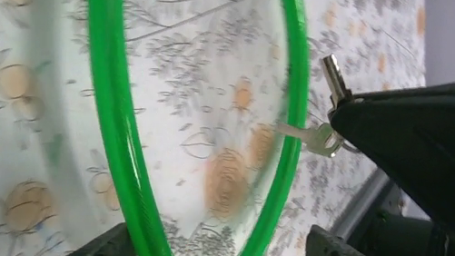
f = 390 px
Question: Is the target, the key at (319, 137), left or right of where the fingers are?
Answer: right

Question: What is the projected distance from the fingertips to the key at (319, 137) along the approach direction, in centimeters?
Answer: about 6.3 centimeters

